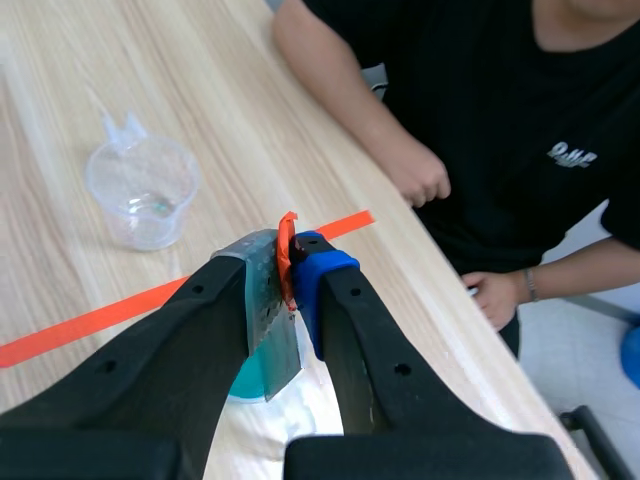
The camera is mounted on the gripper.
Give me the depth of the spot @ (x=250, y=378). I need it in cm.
35
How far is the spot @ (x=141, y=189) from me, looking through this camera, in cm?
43
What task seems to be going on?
Handling small containers on a table
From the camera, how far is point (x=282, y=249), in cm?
12
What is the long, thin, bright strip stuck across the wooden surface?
Orange tape
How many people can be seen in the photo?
There is one person in view.
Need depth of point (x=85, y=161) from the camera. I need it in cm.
43
